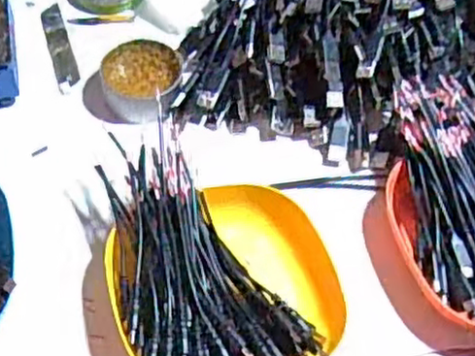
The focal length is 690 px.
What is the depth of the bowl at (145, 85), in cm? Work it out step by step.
Edge pixels: (140, 39), (140, 123)
Actual size: about 6.7 cm
Size in the image = 123 - 39 = 84 px
Distance = focal length * actual size / size in the image = 690 * 6.7 / 84 = 55.0 cm
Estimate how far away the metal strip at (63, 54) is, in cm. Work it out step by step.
Edge pixels: (47, 7), (69, 90)
Actual size: about 7.3 cm
Size in the image = sqrt((69 - 47)^2 + (90 - 7)^2) = 86 px
Distance = focal length * actual size / size in the image = 690 * 7.3 / 86 = 58.6 cm
